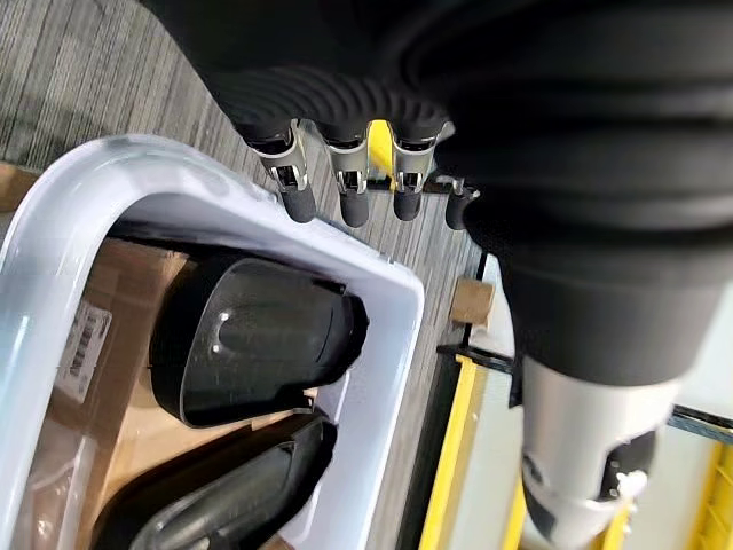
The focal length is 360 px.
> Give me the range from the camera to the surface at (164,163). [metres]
0.165 metres
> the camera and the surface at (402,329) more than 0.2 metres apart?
yes
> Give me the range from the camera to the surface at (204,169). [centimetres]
18.3 centimetres
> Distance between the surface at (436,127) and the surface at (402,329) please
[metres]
0.358 metres
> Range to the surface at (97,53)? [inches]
18.6 inches
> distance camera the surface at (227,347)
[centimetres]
29.0 centimetres
